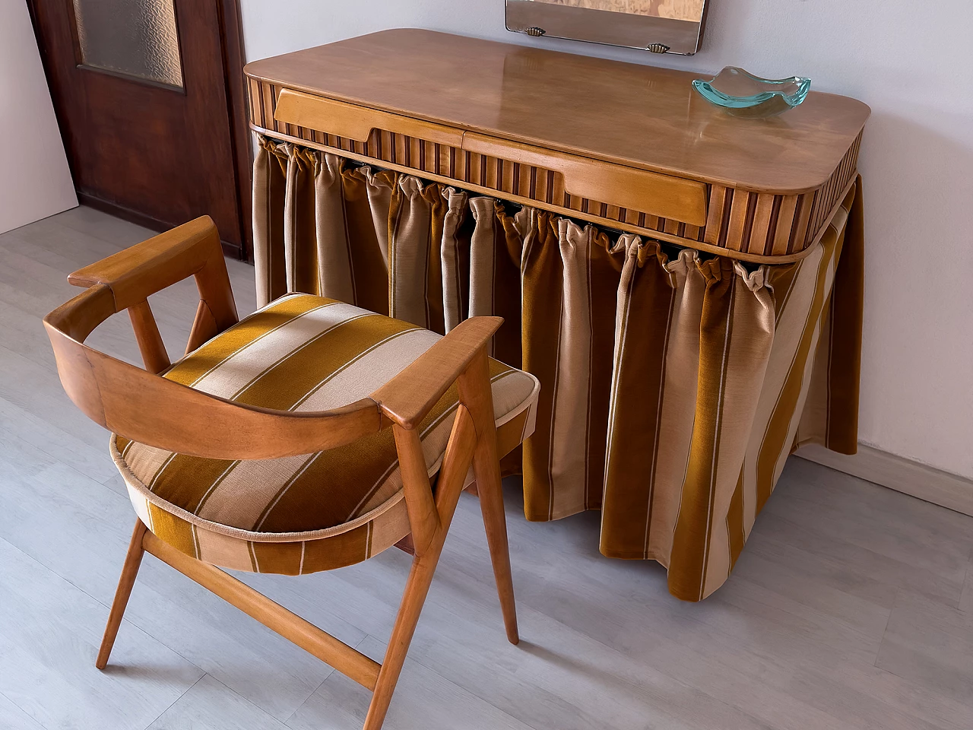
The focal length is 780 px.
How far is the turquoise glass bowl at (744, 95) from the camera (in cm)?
137.5
